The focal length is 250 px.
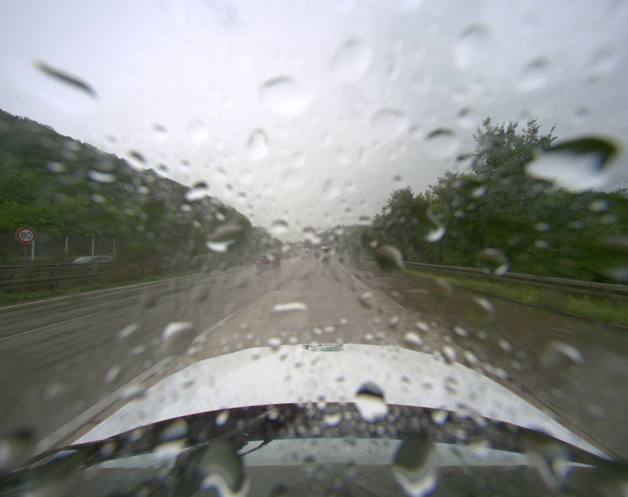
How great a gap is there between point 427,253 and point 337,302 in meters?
20.0

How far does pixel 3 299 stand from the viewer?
8.83m

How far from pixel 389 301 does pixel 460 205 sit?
11.7m

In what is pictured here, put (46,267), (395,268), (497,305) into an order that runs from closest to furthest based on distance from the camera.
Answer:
(497,305), (46,267), (395,268)

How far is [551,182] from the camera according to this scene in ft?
43.1

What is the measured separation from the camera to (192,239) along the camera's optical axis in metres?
72.4

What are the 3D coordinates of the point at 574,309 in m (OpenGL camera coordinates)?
(5.75, -1.31, -5.48)

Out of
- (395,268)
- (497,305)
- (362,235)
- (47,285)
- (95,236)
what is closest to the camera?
(497,305)

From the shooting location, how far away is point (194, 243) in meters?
72.8

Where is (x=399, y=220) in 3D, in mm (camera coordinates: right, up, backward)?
(10814, 3408, -31528)

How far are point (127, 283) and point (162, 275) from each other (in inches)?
174

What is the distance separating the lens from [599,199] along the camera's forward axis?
13.7 metres

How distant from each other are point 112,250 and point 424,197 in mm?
51591

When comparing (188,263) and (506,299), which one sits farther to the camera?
(188,263)

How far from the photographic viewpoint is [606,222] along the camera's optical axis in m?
27.4

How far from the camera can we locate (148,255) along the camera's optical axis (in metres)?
52.6

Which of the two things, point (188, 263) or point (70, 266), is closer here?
point (70, 266)

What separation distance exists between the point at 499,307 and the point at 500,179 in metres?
10.9

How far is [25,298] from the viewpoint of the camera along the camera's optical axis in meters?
9.29

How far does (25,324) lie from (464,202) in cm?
1934

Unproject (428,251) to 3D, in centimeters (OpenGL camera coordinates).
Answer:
(1072, -24, -2352)

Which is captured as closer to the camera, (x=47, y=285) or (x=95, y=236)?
(x=47, y=285)

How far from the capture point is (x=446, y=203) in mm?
16611
